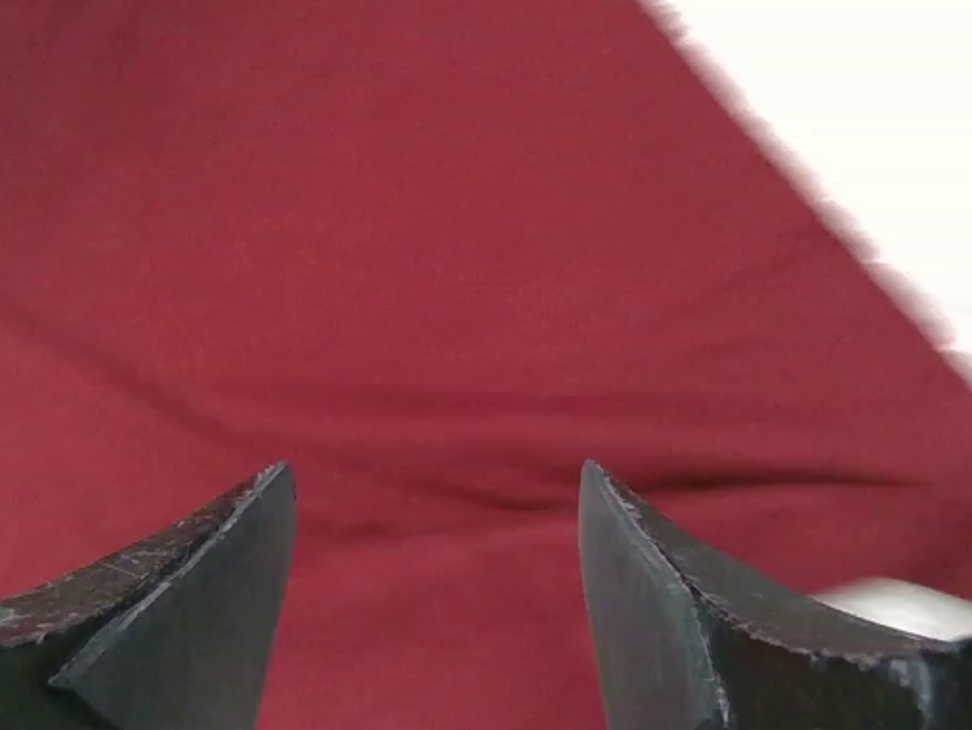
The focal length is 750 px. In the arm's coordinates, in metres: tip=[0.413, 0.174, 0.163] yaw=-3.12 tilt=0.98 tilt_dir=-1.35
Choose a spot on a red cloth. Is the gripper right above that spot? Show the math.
Red cloth: pixel (392, 214)
Going straight down, the gripper lands at: (559, 469)
Offset right in the image ≈ -0.069 m
Offset up in the image ≈ 0.106 m
Image right, in the arm's axes = (cos(yaw), sin(yaw)) = (cos(-3.12), sin(-3.12)) = (-1.000, -0.022)
Image up, in the arm's axes = (-sin(yaw), cos(yaw)) = (0.022, -1.000)
Move = offset right × image right + offset up × image up = -0.069 × (-1.000, -0.022) + 0.106 × (0.022, -1.000) = (0.071, -0.104) m
New position = tip + move = (0.413, 0.174) + (0.071, -0.104) = (0.484, 0.070) m
Length of the move = √(0.071² + (-0.104)²) = 0.126 m
Lined up (within 0.02 m)? 0.126 ≥ 0.02, so no
